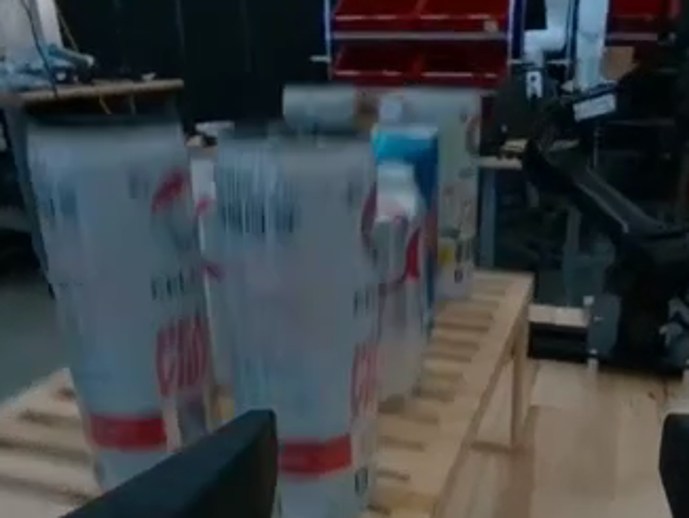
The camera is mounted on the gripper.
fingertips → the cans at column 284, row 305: 0.147 metres.
